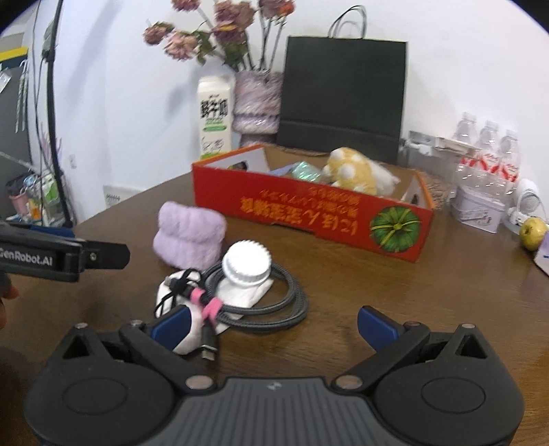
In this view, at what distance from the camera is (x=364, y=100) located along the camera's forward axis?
40.0 cm

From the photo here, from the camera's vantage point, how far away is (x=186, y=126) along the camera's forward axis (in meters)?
0.710

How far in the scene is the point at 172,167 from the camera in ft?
2.637

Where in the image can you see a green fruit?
(532, 233)

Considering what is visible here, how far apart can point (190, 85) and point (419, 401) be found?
0.848 meters

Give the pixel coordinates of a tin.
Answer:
[478,209]

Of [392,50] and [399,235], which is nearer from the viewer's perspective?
[399,235]

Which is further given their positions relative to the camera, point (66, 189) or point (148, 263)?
point (66, 189)

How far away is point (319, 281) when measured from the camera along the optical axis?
24.1 centimetres

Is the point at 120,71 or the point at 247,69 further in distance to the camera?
the point at 120,71

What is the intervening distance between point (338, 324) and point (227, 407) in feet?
0.533

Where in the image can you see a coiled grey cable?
(267, 302)

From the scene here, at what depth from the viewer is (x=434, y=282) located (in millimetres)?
242

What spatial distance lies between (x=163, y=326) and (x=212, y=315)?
7.5cm

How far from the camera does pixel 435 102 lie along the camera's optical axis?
417 millimetres

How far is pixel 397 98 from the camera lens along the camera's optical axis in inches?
14.38

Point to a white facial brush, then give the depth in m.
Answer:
[245,268], 0.203 m

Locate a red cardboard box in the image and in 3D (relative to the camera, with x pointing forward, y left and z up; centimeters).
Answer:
(309, 213), at (30.1, -4.0, 4.1)

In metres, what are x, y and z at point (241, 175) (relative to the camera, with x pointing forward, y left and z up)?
(0.313, 0.044, 0.091)

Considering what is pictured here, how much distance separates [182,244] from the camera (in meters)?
0.233

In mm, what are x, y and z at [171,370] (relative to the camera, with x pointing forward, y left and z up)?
(59, 28, -33)

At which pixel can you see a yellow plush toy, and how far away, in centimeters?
[353, 171], 29.6 centimeters

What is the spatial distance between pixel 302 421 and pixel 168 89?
0.904 meters
